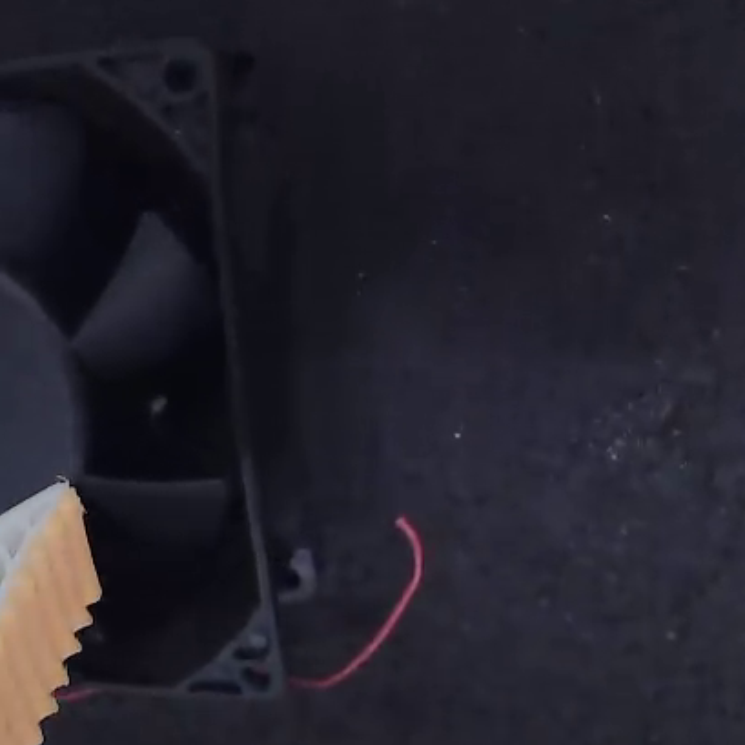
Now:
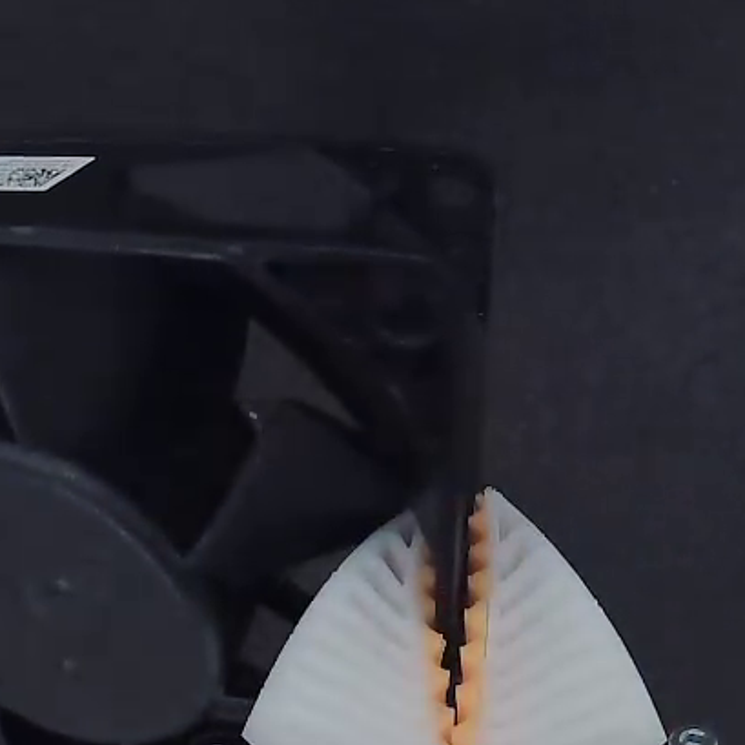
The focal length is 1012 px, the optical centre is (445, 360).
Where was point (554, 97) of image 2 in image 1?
[308, 300]
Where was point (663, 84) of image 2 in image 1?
[466, 292]
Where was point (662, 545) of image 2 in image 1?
out of view
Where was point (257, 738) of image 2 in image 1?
out of view
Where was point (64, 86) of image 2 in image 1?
out of view
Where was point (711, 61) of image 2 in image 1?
[541, 261]
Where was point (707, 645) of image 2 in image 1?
out of view
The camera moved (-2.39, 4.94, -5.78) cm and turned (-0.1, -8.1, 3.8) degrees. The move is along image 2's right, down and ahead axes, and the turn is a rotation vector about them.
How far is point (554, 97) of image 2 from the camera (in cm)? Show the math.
Same point in image 1: (308, 300)
Lens distortion: too large to triangulate
Estimated depth ≈ 21.5 cm
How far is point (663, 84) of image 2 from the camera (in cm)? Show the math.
Same point in image 1: (466, 292)
Lens distortion: too large to triangulate
Estimated depth ≈ 21.0 cm
